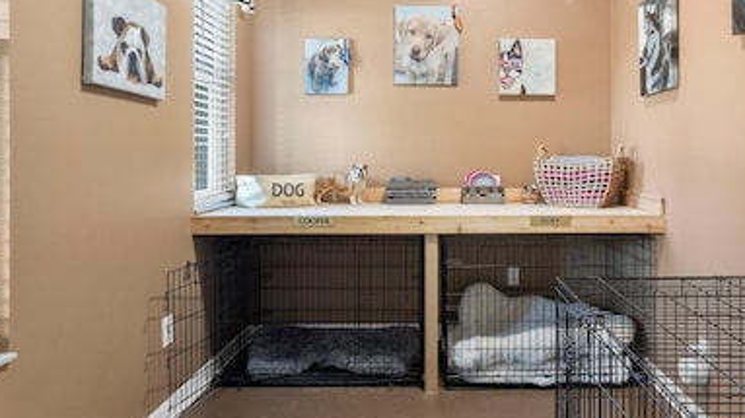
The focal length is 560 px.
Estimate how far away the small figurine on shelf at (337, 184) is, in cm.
335.7
